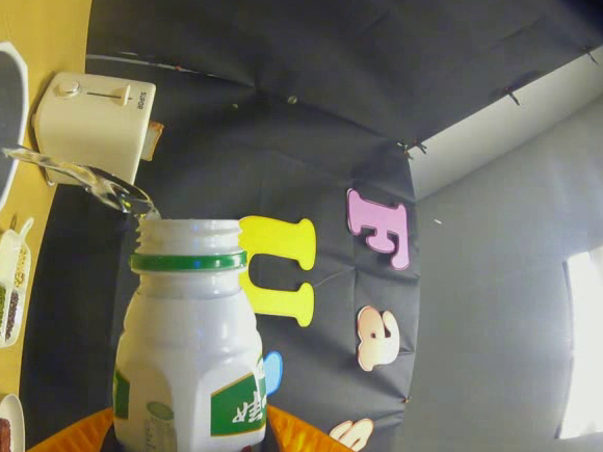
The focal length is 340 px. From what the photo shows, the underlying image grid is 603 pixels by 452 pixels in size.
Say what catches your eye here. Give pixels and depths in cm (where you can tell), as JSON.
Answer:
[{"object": "bright window", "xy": [599, 335]}, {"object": "white toaster", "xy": [95, 125], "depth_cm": 47.1}, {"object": "white plastic bottle", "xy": [188, 376], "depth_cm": 8.0}, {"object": "thin clear stream", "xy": [86, 177]}]

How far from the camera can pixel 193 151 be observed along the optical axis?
0.99 meters

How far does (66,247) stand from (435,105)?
1512 mm

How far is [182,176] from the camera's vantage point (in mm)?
942

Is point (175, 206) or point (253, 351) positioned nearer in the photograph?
point (253, 351)

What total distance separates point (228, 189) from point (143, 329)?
96.1cm

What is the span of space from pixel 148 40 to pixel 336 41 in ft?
1.99

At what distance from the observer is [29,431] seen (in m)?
0.46

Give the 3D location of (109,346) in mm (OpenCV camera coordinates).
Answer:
(-438, 322, 655)

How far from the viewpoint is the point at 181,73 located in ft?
3.52

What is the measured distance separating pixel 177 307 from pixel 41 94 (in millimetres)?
644

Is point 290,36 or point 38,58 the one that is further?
point 290,36

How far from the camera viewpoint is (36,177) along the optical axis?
0.53 meters

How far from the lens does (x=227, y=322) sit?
3.63 inches

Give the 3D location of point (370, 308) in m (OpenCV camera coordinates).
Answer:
(0.260, 0.323, 1.185)

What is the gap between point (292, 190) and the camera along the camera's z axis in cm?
116.6

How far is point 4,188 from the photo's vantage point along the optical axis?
4.77 inches

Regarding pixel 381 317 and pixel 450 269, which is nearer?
pixel 381 317
